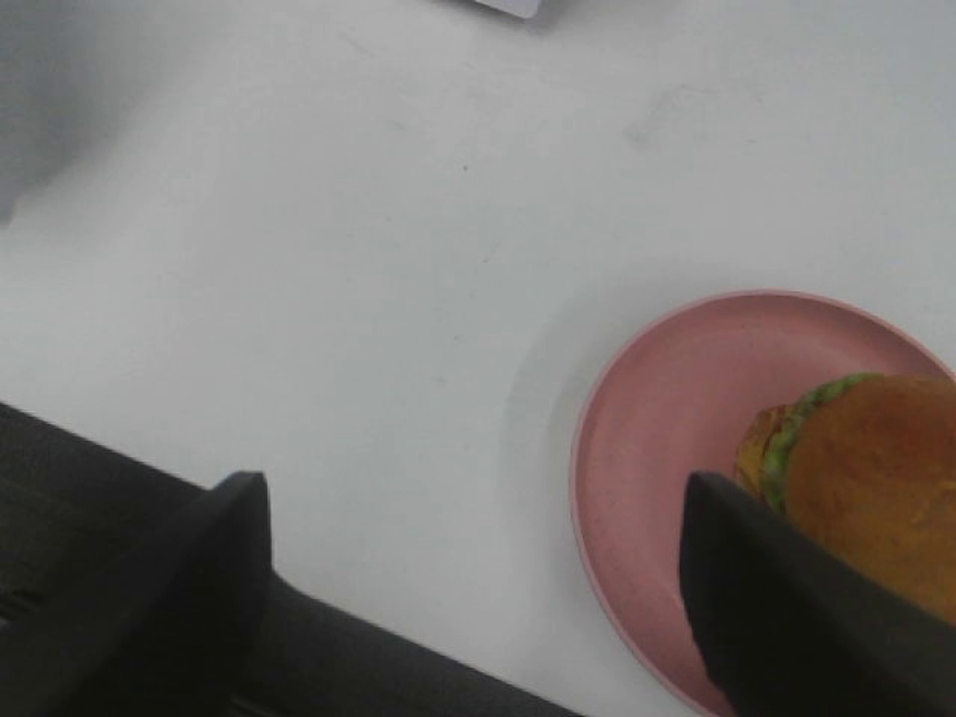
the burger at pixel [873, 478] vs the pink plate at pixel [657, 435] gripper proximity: The burger
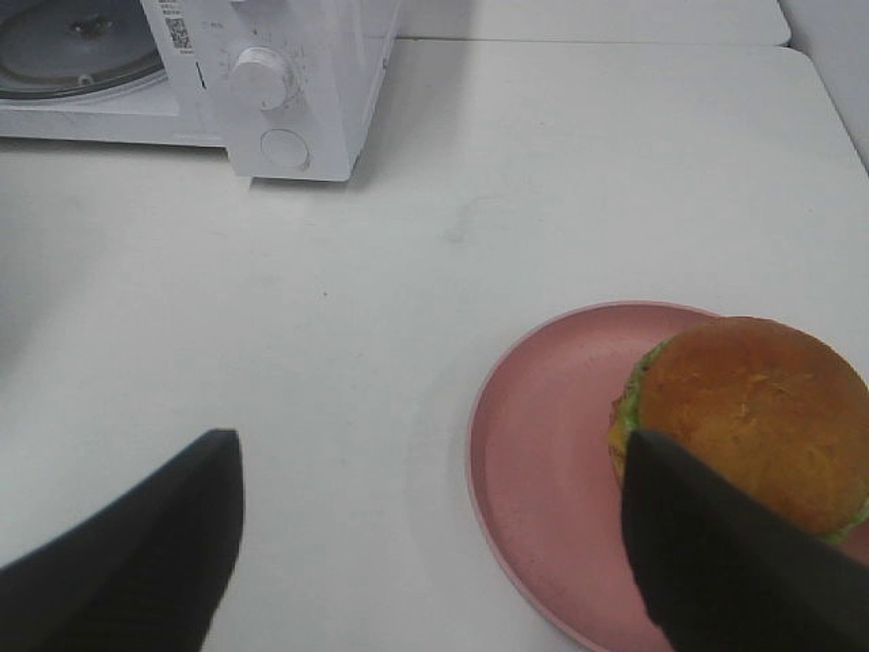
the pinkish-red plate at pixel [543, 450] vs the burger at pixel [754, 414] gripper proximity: The burger
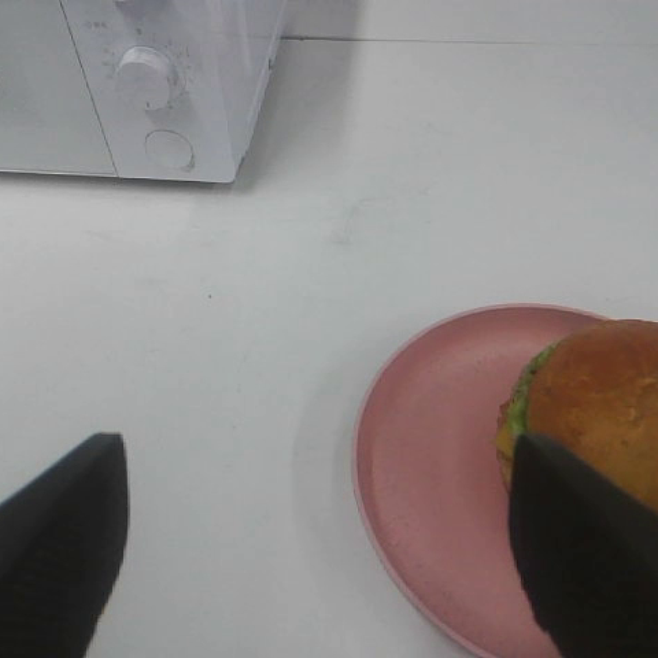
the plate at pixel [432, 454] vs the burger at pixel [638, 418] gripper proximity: The burger
